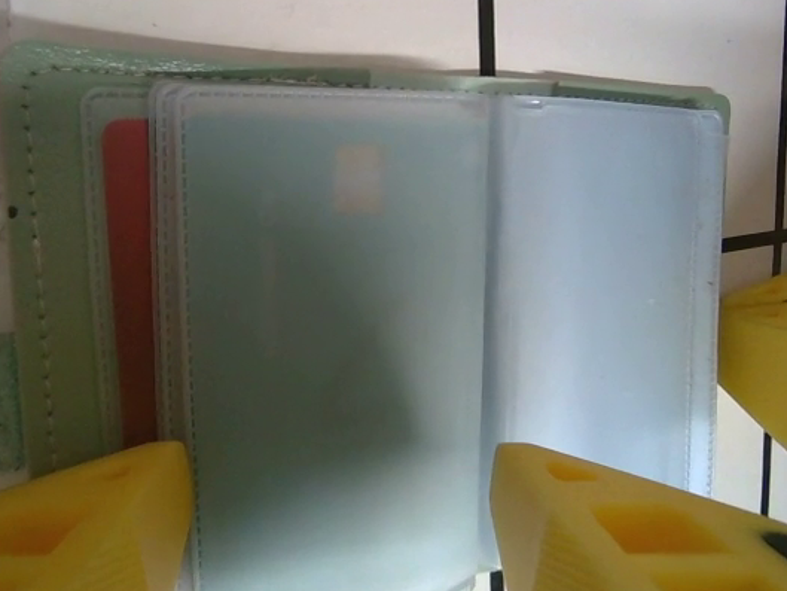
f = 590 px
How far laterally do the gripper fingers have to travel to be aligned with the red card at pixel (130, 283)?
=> left 1.3 in
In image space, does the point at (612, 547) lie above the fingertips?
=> no
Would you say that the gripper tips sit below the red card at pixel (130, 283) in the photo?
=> yes
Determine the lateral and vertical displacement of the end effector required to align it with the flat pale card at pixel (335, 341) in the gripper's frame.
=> left 0.0 in, then up 0.6 in
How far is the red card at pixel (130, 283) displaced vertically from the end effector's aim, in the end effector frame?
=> up 1.1 in
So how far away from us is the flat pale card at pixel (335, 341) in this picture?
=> 3.9 in
